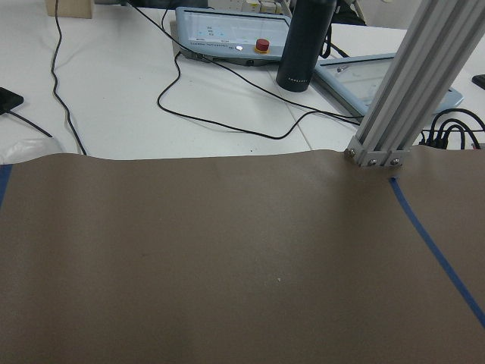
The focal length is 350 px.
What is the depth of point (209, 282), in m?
0.287
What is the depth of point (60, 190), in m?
0.322
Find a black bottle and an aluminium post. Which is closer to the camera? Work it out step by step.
Black bottle: pixel (302, 42), depth ≈ 66.0 cm
Aluminium post: pixel (408, 83), depth ≈ 34.3 cm
Comparison: 34.3 < 66.0
Answer: aluminium post
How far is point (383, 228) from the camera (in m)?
0.360
